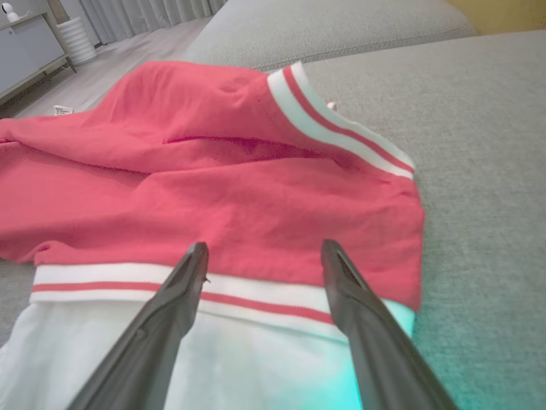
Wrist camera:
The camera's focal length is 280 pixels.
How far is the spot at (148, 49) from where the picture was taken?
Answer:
2.551 metres
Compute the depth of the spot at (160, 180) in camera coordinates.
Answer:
0.141 metres
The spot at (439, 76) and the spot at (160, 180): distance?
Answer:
0.215 metres
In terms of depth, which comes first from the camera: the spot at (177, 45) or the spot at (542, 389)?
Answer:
the spot at (542, 389)
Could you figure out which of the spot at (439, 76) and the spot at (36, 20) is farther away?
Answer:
the spot at (36, 20)
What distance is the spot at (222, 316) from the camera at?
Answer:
0.107 metres
